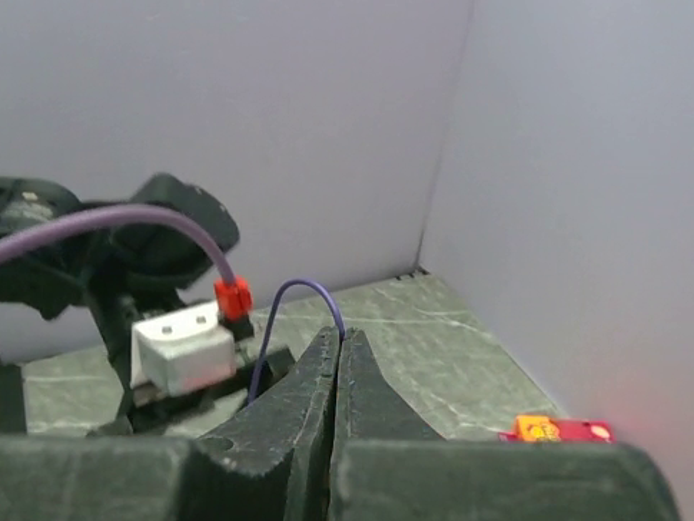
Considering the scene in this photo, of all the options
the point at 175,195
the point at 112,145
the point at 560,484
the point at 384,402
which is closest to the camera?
the point at 560,484

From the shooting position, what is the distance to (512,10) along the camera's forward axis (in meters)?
0.775

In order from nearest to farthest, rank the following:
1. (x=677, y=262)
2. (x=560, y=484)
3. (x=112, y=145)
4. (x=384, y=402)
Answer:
(x=560, y=484) < (x=384, y=402) < (x=677, y=262) < (x=112, y=145)

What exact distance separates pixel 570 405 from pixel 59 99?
0.804 metres

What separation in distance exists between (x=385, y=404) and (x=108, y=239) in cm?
31.1

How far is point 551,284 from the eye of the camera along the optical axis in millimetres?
819

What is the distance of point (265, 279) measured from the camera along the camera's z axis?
37.95 inches

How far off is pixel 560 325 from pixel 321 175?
0.429m

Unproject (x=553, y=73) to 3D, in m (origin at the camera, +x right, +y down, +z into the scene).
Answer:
(0.273, -0.247, 0.739)

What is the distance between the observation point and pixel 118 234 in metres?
0.358

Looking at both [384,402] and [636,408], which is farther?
[636,408]

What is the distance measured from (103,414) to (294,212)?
403 millimetres

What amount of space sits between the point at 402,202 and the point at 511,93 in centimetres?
27.7

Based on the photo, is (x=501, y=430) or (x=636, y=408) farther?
(x=501, y=430)

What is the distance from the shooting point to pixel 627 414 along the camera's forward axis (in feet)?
2.431

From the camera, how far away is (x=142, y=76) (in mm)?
683

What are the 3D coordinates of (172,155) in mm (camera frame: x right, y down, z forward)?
(-233, -140, 760)

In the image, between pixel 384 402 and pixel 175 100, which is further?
pixel 175 100

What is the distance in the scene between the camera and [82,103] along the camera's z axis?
670 millimetres

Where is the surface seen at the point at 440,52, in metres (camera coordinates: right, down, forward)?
(0.142, -0.317, 0.859)

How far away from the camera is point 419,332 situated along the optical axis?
3.131ft

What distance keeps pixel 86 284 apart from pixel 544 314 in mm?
675

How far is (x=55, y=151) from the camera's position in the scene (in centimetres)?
68.7
